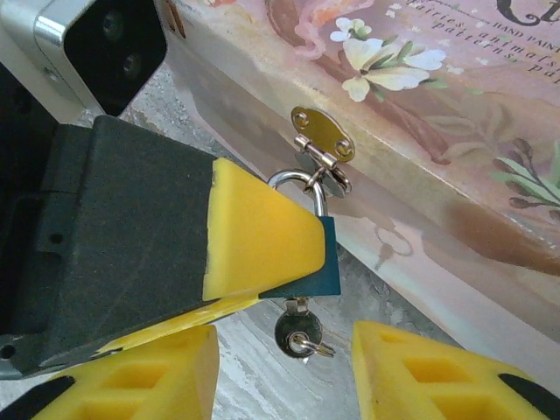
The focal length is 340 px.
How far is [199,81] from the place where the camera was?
5.89 inches

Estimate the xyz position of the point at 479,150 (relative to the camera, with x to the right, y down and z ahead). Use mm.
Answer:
(50, -15, 86)

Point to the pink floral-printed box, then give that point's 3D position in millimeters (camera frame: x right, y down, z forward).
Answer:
(455, 122), at (46, -23, 90)

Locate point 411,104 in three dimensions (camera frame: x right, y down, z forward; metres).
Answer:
(0.036, -0.029, 0.093)

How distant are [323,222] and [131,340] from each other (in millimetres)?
60

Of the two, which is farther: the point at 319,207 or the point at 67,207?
the point at 319,207

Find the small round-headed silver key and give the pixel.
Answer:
[296,331]

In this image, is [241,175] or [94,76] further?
[94,76]

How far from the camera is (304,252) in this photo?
0.312ft

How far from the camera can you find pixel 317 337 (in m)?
0.10

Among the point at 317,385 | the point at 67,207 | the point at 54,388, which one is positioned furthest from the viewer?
the point at 317,385

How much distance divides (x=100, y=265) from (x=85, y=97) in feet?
0.25

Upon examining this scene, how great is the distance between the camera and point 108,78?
0.397 feet

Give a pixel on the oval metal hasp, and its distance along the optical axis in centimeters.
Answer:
(321, 136), 10.6 centimeters

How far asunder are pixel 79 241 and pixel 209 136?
183 mm

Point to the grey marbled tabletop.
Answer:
(263, 398)

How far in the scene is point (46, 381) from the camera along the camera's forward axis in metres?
0.06

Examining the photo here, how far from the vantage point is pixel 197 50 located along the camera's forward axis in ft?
0.42

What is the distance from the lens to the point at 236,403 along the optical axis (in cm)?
18.8

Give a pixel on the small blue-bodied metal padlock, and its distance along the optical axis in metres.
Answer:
(327,262), 0.102 metres

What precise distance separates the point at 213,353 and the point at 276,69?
82mm

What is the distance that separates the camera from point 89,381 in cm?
6.4
